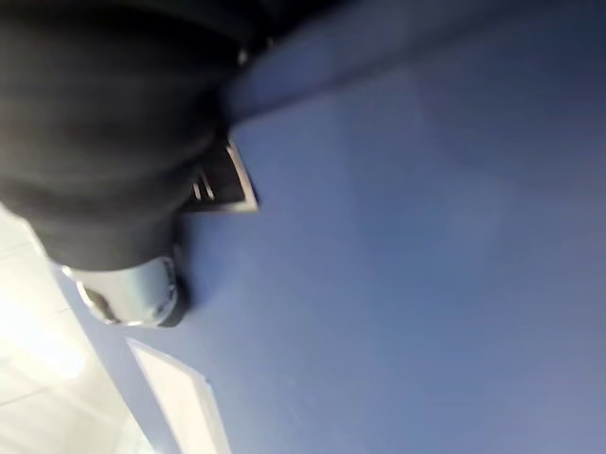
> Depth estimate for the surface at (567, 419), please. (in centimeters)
Along the camera's viewing axis, the surface at (567, 419) is 6.1 cm out.
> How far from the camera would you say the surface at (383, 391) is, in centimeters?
The surface at (383, 391) is at a depth of 8.7 cm.
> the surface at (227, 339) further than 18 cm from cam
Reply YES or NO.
NO
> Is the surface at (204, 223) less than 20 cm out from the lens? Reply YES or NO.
YES
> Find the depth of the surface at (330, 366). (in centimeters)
The z-distance from the camera to the surface at (330, 366) is 9.6 cm.
